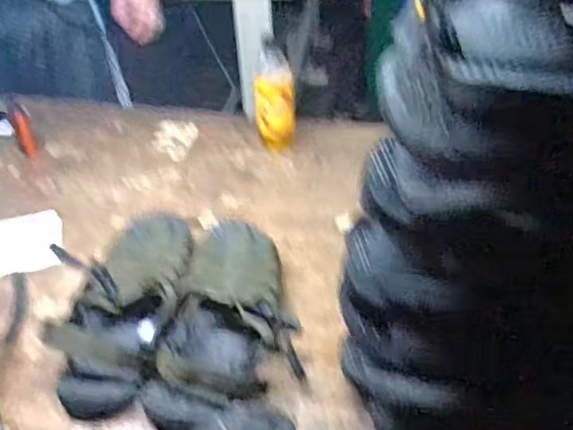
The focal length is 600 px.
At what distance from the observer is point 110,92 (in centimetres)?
125.9

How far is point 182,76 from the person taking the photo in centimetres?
161.7

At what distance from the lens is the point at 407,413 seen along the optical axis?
0.567m

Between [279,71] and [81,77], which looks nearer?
[279,71]

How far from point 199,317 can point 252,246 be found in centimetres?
12.2

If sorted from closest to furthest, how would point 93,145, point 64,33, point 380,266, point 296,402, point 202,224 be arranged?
point 380,266, point 296,402, point 202,224, point 93,145, point 64,33

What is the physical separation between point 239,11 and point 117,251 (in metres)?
0.984

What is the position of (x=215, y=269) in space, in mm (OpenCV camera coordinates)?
(-85, 66, 721)

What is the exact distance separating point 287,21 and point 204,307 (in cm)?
130.0

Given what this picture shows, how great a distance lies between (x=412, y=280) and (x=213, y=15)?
1199 millimetres

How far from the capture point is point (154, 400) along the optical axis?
23.89 inches

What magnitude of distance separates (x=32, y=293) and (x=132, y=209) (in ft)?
0.602

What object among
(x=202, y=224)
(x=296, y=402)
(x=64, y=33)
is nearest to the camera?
(x=296, y=402)

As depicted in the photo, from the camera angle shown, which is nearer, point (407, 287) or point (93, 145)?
point (407, 287)

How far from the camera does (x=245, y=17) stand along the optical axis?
1564 millimetres

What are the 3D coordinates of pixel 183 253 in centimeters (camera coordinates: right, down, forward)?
(-12.6, 4.7, 73.6)

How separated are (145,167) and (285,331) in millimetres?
448

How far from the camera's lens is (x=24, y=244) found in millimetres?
818

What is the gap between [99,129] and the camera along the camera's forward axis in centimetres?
106.5

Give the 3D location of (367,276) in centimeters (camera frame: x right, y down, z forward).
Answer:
(7.3, 5.6, 54.3)

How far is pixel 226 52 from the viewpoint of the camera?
162.3 cm

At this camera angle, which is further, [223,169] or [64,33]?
[64,33]

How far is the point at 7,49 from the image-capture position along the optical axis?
1181 millimetres
